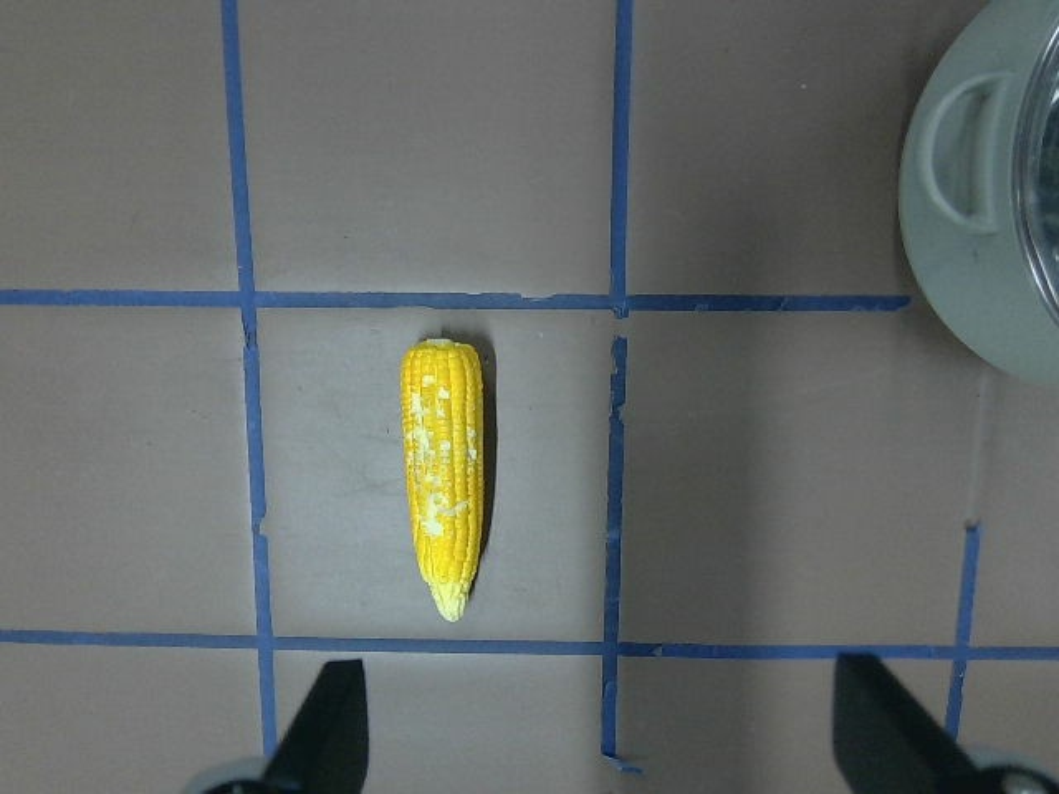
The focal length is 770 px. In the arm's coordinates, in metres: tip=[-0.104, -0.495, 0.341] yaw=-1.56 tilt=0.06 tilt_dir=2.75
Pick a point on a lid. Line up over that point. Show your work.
Lid: pixel (1035, 124)
Going straight down, the gripper lands at: (566, 400)
Gap right in the picture ≈ 0.218 m
Gap up in the picture ≈ 0.151 m
Picture right, in the arm's axes = (cos(yaw), sin(yaw)) = (cos(-1.56), sin(-1.56)) = (0.011, -1.000)
Picture up, in the arm's axes = (-sin(yaw), cos(yaw)) = (1.000, 0.011)
Move = gap right × picture right + gap up × picture up = 0.218 × (0.011, -1.000) + 0.151 × (1.000, 0.011) = (0.153, -0.216) m
Goal = tip + move = (-0.104, -0.495) + (0.153, -0.216) = (0.049, -0.711) m
Distance to move = √(0.153² + (-0.216)²) = 0.265 m
Already lined up (within 0.02 m)? 0.265 ≥ 0.02, so no
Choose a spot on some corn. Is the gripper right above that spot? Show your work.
Corn: pixel (439, 368)
Going straight down, the gripper lands at: (566, 400)
Gap right in the picture ≈ -0.078 m
Gap up in the picture ≈ 0.027 m
Picture right, in the arm's axes = (cos(yaw), sin(yaw)) = (cos(-1.56), sin(-1.56)) = (0.011, -1.000)
Picture up, in the arm's axes = (-sin(yaw), cos(yaw)) = (1.000, 0.011)
Move = gap right × picture right + gap up × picture up = -0.078 × (0.011, -1.000) + 0.027 × (1.000, 0.011) = (0.026, 0.078) m
Goal = tip + move = (-0.104, -0.495) + (0.026, 0.078) = (-0.078, -0.417) m
Distance to move = √(0.026² + 0.078²) = 0.082 m
Lined up (within 0.02 m)? 0.082 ≥ 0.02, so no
